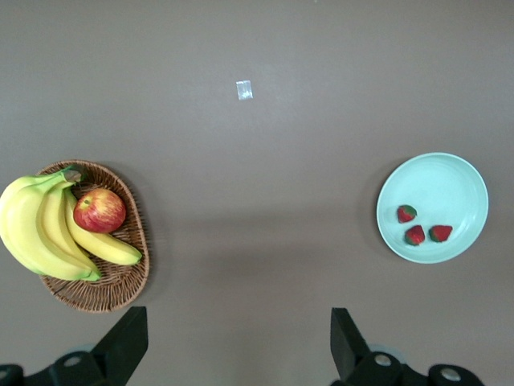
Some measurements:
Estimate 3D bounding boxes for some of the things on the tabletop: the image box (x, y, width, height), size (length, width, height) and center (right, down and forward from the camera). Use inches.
1. light turquoise plate: [377, 153, 111, 111], [7.6, 7.4, 0.8], [12.3, 1.1, 21.8] in

